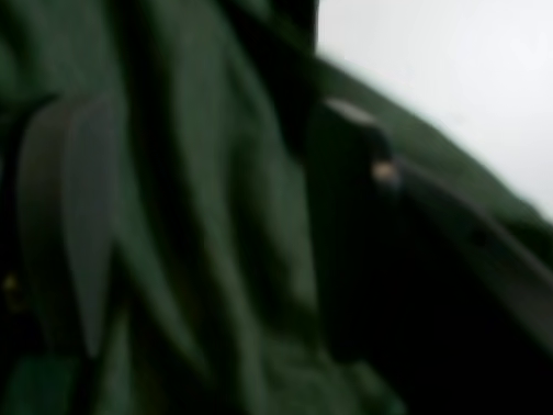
How far back from the lens is the spot at (139, 361) in centimeters?
16.4

Compute the depth of the spot at (456, 78) in camera coordinates. (Unit: centimeters)
21.4

What's the distance from my viewpoint to the spot at (463, 37) in centimeters?
21.6

distance camera the spot at (450, 3)
(Unit: centimeters)
21.6

Between the spot at (456, 78) and the spot at (463, 37), how far is it in centimeters?
1.5

Distance of the spot at (530, 111) from the lens in centimeters?
22.0

